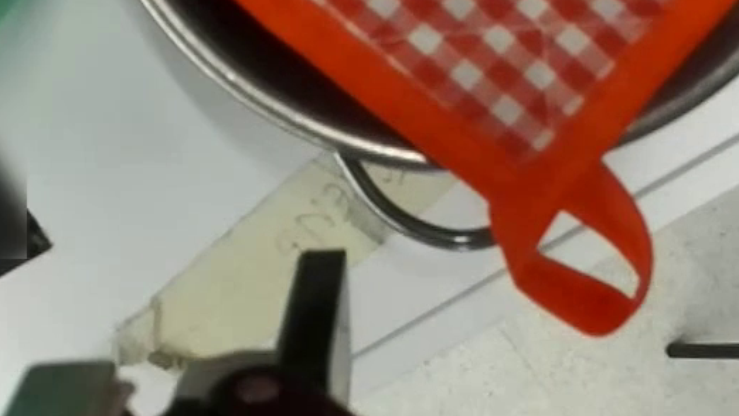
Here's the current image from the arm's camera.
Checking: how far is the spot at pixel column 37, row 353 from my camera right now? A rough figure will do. 24 centimetres
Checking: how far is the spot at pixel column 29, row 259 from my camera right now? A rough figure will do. 24 centimetres
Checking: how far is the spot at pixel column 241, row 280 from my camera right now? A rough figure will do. 24 centimetres
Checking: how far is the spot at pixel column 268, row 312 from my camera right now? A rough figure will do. 24 centimetres
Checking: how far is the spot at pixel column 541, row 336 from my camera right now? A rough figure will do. 121 centimetres
